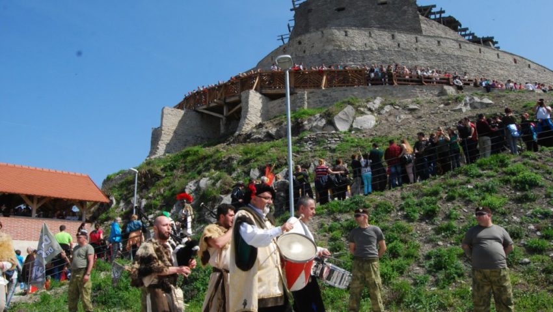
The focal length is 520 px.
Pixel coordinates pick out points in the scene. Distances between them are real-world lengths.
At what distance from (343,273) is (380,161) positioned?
8121mm

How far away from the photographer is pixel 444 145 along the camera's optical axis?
1371 centimetres

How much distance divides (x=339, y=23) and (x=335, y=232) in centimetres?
3690

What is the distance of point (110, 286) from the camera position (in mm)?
10641

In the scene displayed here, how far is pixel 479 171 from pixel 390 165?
2249 millimetres

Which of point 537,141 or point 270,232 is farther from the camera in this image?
point 537,141

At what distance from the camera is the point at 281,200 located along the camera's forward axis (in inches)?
586

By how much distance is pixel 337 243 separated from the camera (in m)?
10.7

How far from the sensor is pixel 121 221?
21.5 m

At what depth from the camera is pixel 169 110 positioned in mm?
30469

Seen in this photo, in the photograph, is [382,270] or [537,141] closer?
[382,270]

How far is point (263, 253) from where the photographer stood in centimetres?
501

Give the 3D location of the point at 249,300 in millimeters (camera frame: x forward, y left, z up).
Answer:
(4746, 248, -1326)

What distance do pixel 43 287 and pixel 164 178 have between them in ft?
40.2

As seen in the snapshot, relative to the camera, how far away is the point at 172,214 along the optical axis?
18.7 metres

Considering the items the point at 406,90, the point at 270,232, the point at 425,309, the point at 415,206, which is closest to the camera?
the point at 270,232

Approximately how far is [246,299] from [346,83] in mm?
24053

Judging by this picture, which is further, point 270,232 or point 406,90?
point 406,90

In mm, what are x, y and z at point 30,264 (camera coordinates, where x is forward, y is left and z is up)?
(12531, 5969, -2634)

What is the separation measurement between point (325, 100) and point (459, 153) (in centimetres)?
1322

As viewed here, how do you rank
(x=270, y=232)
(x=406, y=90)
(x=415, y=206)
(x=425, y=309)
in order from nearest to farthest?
(x=270, y=232) → (x=425, y=309) → (x=415, y=206) → (x=406, y=90)

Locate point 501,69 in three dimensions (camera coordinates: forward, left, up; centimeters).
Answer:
(3834, -1667, 642)

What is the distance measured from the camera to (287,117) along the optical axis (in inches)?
460
